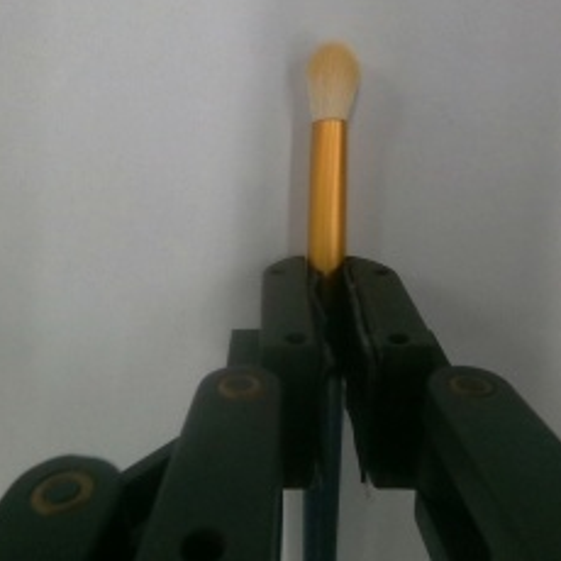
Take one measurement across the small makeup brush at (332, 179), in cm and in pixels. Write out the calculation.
Physical size: about 4.3 cm
Edge pixels: (332, 42), (332, 271)
Size in pixels = 271 - 42 = 229 px
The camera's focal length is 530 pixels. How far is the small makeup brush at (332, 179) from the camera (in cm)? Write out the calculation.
Distance = focal length * physical size / size in pixels = 530 * 4.3 / 229 = 10.0 cm
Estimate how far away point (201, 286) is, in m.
0.105
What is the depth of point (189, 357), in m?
0.107
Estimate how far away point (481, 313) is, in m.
0.109
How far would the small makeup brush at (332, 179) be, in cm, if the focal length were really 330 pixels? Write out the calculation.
Distance = focal length * physical size / size in pixels = 330 * 4.3 / 229 = 6.2 cm
